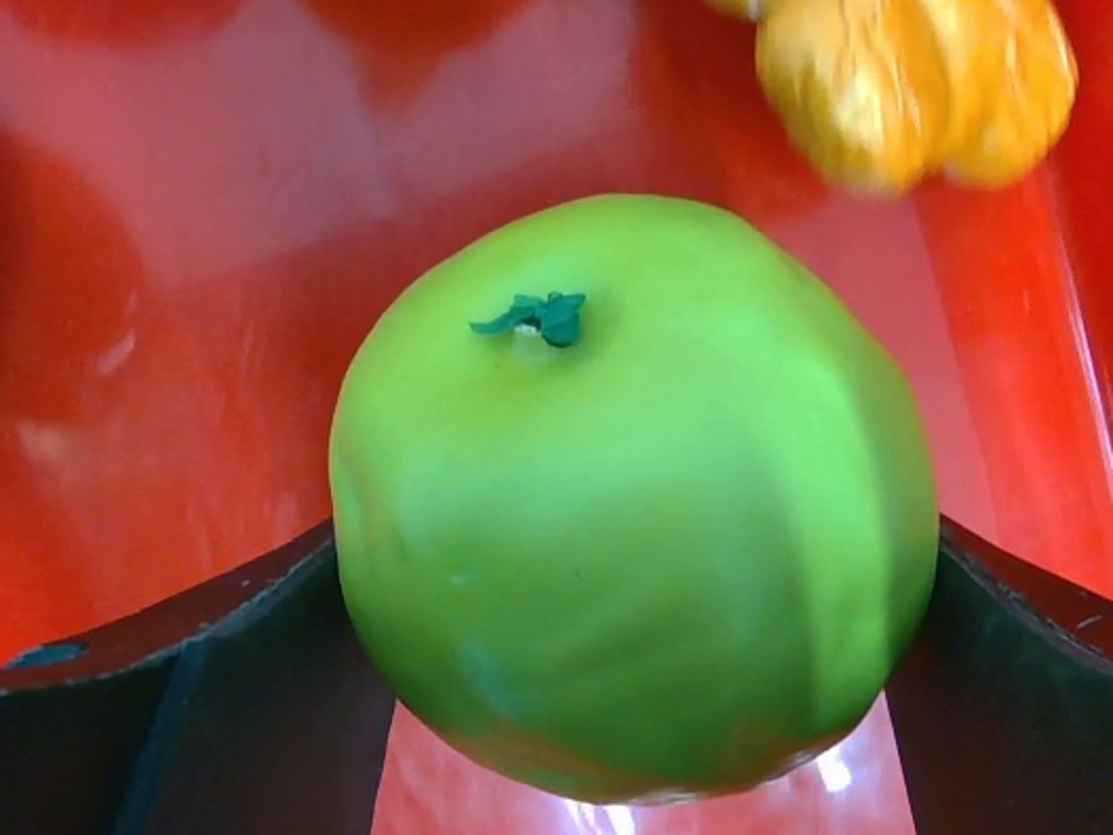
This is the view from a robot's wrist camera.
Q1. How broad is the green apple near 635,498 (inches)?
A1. 3.3

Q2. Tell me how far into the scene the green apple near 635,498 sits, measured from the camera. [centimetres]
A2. 9.3

